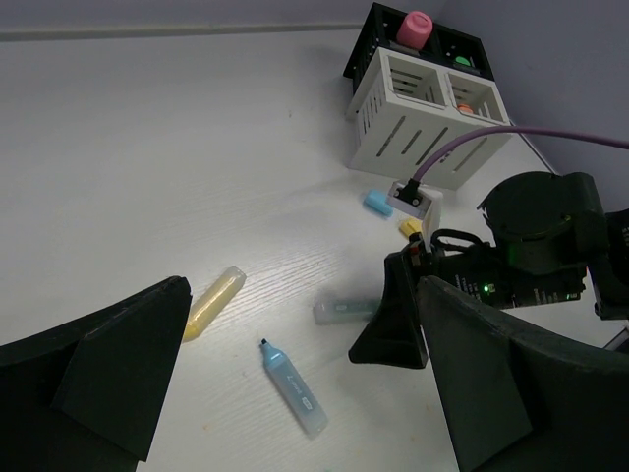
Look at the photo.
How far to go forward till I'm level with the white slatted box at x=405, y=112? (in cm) 34.1 cm.
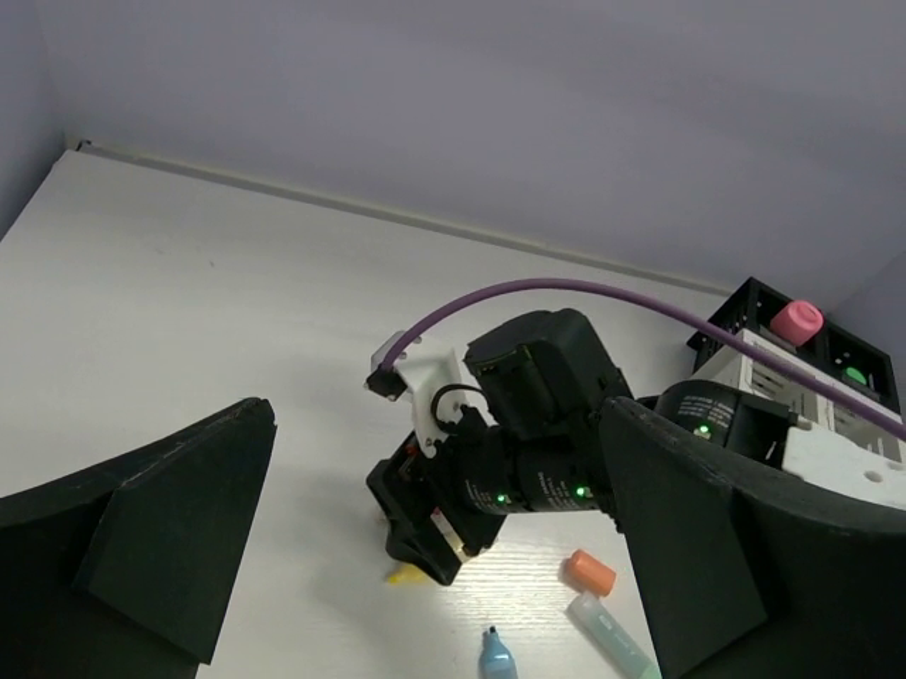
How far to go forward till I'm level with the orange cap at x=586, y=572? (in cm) 6.7 cm.
